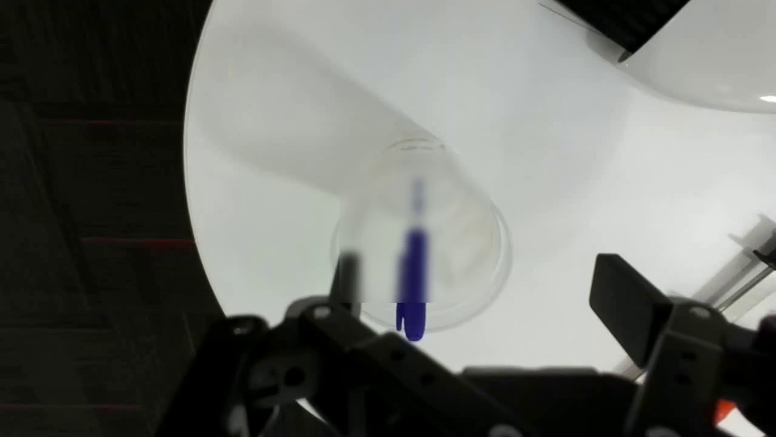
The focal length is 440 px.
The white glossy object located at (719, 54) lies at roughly 27 cm from the camera.
